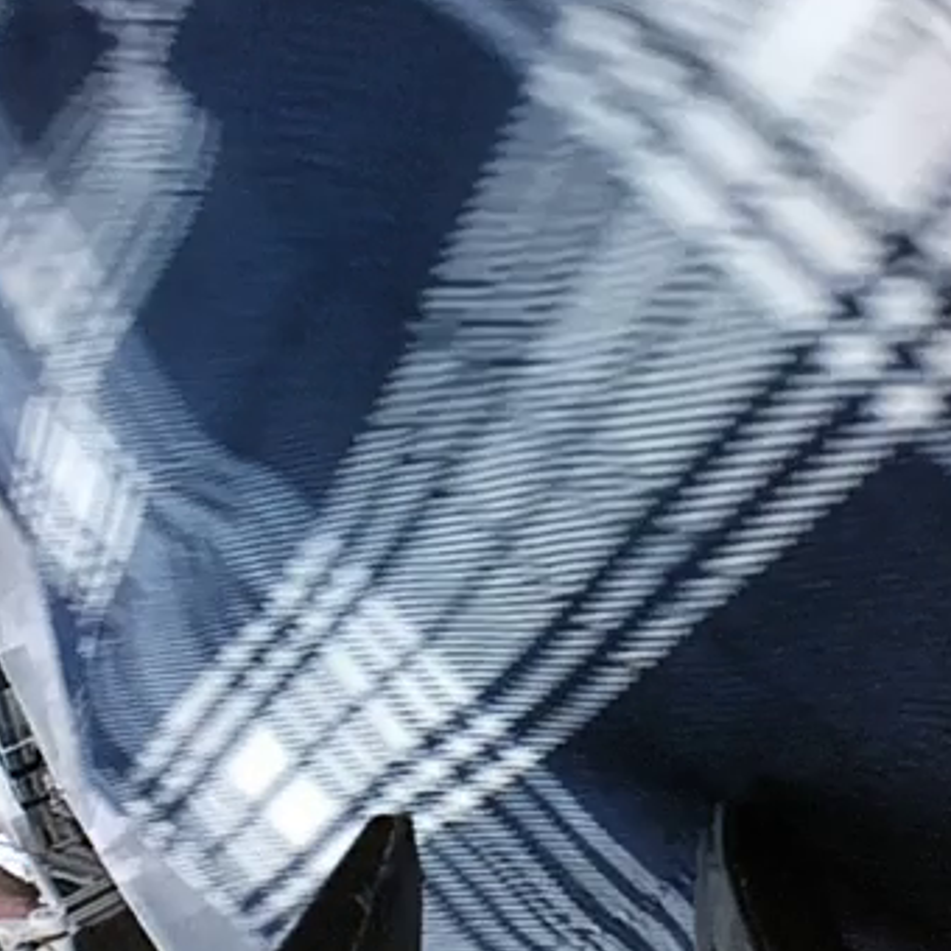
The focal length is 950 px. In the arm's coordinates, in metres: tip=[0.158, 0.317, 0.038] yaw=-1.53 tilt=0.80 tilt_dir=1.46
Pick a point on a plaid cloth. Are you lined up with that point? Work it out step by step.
Plaid cloth: pixel (681, 250)
Going straight down, the gripper lands at: (595, 838)
Gap right in the image ~ 0.008 m
Gap up in the image ~ 0.066 m
Image right, in the arm's axes = (cos(yaw), sin(yaw)) = (cos(-1.53), sin(-1.53)) = (0.041, -0.999)
Image up, in the arm's axes = (-sin(yaw), cos(yaw)) = (0.999, 0.041)
Move = gap right * image right + gap up * image up = 0.008 * (0.041, -0.999) + 0.066 * (0.999, 0.041) = (0.066, -0.005) m
New position = tip + move = (0.158, 0.317) + (0.066, -0.005) = (0.224, 0.312) m
Length of the move = sqrt(0.066**2 + (-0.005)**2) = 0.066 m
Lined up (within 0.02 m)? 0.066 >= 0.02, so no
